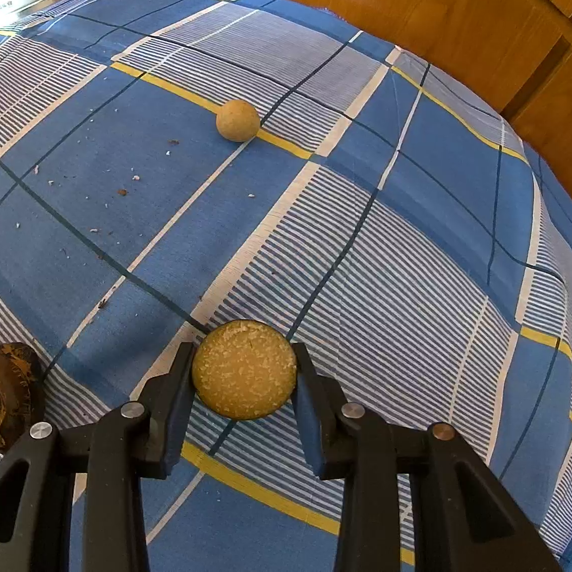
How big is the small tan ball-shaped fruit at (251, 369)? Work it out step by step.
Real size ≈ 3.5 cm
Endpoints: (192, 369), (296, 369)
Size in pixels = 296 − 192 = 104 px
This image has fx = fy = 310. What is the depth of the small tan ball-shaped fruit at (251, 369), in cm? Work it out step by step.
Distance = focal length × real size ÷ size in pixels = 310 × 3.5 ÷ 104 = 10.4 cm
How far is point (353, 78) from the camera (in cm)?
19.5
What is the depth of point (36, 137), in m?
0.154
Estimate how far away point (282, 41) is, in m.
0.204
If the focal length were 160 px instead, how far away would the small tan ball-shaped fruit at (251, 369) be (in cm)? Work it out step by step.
Distance = focal length × real size ÷ size in pixels = 160 × 3.5 ÷ 104 = 5.4 cm
